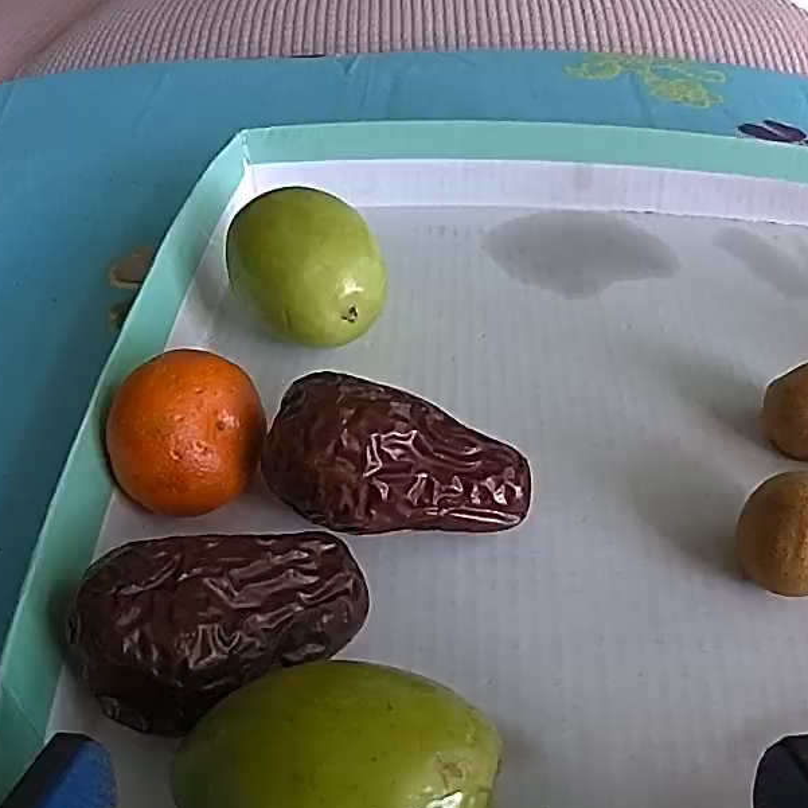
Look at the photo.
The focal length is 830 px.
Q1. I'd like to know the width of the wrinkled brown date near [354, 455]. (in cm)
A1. ~2.9 centimetres

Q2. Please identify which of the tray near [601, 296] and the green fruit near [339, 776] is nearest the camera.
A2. The green fruit

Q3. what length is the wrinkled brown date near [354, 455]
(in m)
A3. ~0.055 metres

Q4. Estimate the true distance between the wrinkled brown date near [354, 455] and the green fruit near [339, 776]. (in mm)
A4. ~70 millimetres

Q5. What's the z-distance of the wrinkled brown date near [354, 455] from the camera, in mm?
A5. ~162 millimetres

